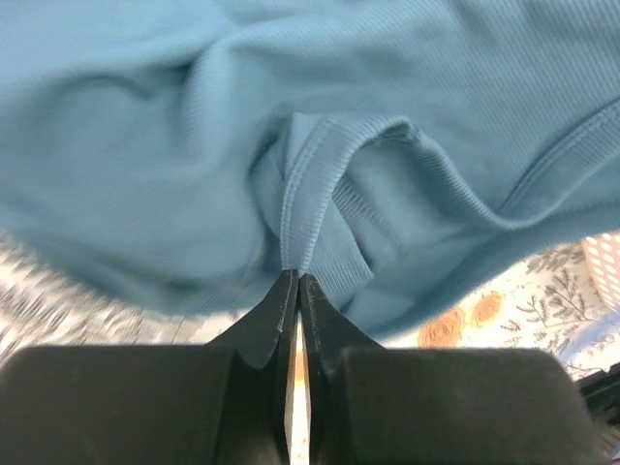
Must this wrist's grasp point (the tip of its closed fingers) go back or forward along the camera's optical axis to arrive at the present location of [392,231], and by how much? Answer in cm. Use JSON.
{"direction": "forward", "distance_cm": 2.3}

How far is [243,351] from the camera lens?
2.95 inches

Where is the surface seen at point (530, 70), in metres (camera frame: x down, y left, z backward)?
(-0.065, -0.090, -0.148)

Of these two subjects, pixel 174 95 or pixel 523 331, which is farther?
pixel 523 331

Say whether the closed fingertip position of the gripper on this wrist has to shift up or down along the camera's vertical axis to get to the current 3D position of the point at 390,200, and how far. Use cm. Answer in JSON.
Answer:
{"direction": "up", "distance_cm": 3.4}

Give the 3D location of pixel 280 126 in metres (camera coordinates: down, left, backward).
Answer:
(-0.044, 0.009, -0.151)

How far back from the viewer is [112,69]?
0.386 ft

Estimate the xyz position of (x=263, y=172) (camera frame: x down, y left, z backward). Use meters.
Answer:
(-0.025, 0.016, -0.153)

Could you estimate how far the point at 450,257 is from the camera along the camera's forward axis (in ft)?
0.622

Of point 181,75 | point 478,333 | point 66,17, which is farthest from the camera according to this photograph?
point 478,333

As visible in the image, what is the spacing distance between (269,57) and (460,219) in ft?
0.361

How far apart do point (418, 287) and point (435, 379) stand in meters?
0.172

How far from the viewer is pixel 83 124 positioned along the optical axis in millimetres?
122

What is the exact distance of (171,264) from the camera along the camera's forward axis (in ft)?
0.491

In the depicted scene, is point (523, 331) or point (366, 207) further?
point (523, 331)

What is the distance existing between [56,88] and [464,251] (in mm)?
180

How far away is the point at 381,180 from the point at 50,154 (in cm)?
12.2

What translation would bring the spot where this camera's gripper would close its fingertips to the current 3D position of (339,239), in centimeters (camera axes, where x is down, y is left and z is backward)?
(-1.6, -1.7, -1.4)

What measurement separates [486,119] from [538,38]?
0.033m

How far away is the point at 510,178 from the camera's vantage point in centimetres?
17.4

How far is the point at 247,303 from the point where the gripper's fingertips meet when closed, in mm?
43

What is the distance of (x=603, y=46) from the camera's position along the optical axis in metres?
0.141

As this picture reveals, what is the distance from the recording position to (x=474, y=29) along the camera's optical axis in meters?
0.140

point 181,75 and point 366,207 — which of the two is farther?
point 366,207

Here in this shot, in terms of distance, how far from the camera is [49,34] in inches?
4.32

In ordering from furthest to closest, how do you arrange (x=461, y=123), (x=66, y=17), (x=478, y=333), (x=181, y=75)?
(x=478, y=333)
(x=461, y=123)
(x=181, y=75)
(x=66, y=17)

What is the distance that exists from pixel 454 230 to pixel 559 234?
0.050 meters
